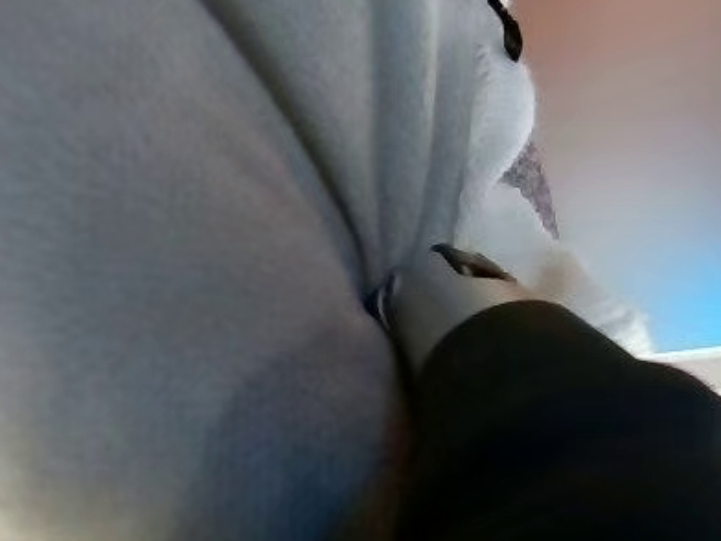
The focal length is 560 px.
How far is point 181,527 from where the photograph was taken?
60mm

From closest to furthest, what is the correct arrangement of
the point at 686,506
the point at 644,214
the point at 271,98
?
the point at 686,506 < the point at 271,98 < the point at 644,214

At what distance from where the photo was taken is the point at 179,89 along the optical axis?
0.065m

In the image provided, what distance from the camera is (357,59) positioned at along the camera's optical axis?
85mm

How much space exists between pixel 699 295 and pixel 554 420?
0.711m

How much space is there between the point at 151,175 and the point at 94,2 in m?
0.018

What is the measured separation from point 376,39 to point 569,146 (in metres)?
0.720

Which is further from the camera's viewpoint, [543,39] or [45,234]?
[543,39]

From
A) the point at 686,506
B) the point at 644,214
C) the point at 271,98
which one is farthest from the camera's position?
the point at 644,214

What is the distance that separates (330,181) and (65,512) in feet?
0.175

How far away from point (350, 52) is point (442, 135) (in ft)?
0.076

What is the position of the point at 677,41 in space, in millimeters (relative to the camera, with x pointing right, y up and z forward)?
(381, 273, 729)

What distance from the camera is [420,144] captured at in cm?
9.3

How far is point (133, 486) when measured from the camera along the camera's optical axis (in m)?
0.059

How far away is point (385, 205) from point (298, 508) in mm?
47

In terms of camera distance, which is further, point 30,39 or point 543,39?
point 543,39

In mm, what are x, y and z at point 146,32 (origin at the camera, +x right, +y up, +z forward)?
(-24, 26, 64)

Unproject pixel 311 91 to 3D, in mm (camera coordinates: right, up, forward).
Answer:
(-7, 24, 79)

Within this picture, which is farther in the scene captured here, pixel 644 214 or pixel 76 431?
pixel 644 214

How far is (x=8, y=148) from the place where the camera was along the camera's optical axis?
0.182 ft

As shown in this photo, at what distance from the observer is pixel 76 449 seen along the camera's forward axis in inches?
2.25

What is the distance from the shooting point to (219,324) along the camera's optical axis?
2.48 inches

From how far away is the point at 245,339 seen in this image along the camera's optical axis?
0.210 feet
